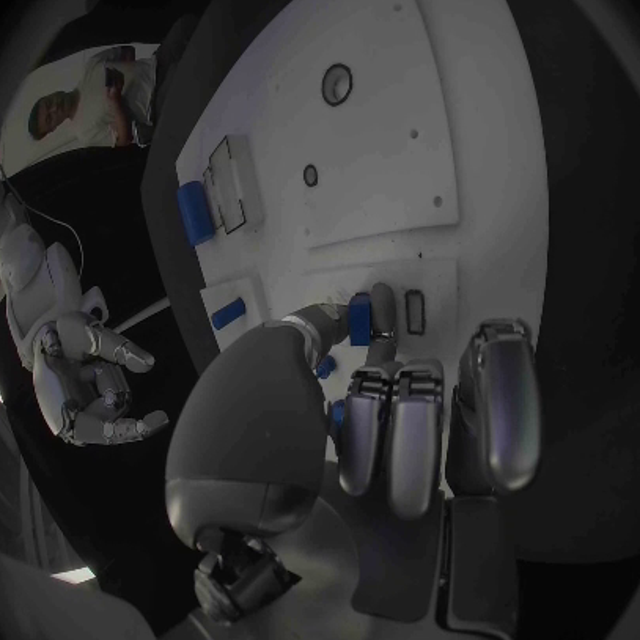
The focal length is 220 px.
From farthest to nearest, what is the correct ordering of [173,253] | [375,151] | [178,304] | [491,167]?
1. [178,304]
2. [173,253]
3. [375,151]
4. [491,167]

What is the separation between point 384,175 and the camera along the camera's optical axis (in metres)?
0.107

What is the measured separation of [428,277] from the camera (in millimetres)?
111

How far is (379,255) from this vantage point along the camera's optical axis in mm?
134

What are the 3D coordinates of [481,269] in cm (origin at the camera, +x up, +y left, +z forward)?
(2.5, -9.0, 9.7)

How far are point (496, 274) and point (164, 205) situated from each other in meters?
0.528

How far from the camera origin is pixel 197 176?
9.22 inches

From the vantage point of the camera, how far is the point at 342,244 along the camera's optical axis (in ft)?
0.487

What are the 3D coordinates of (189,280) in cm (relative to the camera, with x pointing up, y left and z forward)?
(6.5, 25.4, 37.2)

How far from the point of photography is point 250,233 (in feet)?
0.670

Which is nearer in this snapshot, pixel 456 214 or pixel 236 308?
pixel 456 214

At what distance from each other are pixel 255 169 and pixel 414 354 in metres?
0.181

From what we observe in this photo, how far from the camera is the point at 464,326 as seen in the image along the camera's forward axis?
113mm

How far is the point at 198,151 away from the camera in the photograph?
218 mm

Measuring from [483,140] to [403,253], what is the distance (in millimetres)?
72

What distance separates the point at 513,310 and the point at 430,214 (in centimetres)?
6.6

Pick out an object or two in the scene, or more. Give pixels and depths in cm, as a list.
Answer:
- small blue peg [360, 313]: 12.5 cm

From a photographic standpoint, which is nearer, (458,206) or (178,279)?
(458,206)
